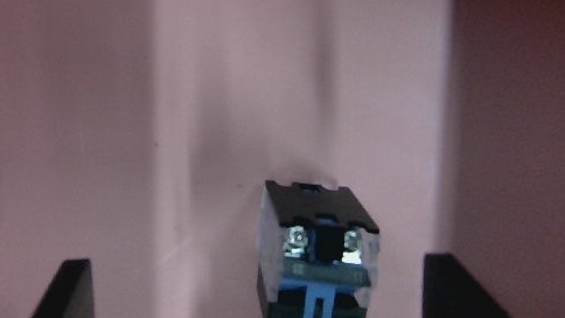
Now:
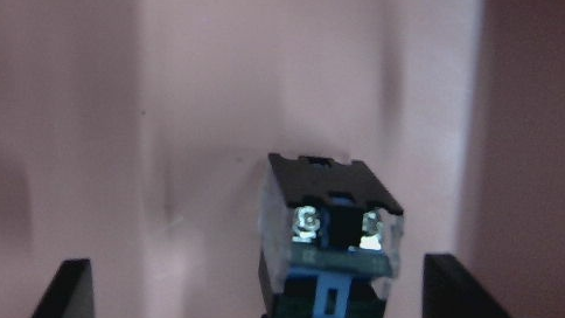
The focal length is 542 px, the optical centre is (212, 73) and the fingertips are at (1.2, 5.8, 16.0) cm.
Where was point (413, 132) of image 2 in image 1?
[393, 161]
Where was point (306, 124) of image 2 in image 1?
[298, 155]
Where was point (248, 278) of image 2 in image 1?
[248, 288]
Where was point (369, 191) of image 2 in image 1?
[351, 212]
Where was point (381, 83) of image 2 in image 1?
[363, 119]
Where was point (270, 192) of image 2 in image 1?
[266, 214]
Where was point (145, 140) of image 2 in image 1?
[158, 168]
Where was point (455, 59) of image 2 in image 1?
[427, 97]
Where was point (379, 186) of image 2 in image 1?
[360, 208]
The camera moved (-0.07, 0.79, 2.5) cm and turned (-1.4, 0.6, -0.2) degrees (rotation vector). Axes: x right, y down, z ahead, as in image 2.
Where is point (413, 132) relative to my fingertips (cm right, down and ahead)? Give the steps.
Match in image 1: (393, 161)
Lens distortion: small
Corrected for the turn = (393, 161) rotated by (1.4, -0.6, 0.2) degrees = (386, 148)
Parallax in x = 386 - 413 = -27 px
Pixels from centre = 386 - 212 = 174 px
Depth = (focal length · move right - pixels from centre · move ahead) / parallax = (542 · (-0.07) - 174 · 2.5) / (-27) = (-37.94 - 435) / (-27) = -472.94 / (-27) = 17.5 cm
Right of the camera = (x - centre x) · depth / focal length = (413 - 212) · 17.5 / 542 = 6.5 cm
Down from the camera = (y - centre y) · depth / focal length = (132 - 73) · 17.5 / 542 = 1.9 cm
Offset = (right, down, depth) - fingertips = (6.5, 1.9, 17.5) - (1.2, 5.8, 16.0) = (5.3, -3.9, 1.5) cm
Between the fingers? no
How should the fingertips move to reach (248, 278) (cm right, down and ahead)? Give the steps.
Match in image 1: (248, 288)
Lens distortion: small
Corrected for the turn = (248, 288) rotated by (1.4, -0.6, 0.2) degrees = (241, 273)
Parallax in x = 241 - 248 = -7 px, too small to triangulate
Depth by eye ≈ 17.2 cm
Right of the camera = (x - centre x) · depth / focal length = (248 - 212) · 17.2 / 542 = 1.1 cm
Down from the camera = (y - centre y) · depth / focal length = (278 - 73) · 17.2 / 542 = 6.5 cm
Offset = (right, down, depth) - fingertips = (1.1, 6.5, 17.2) - (1.2, 5.8, 16.0) = (-0.1, 0.7, 1.2) cm
Between the fingers? maybe
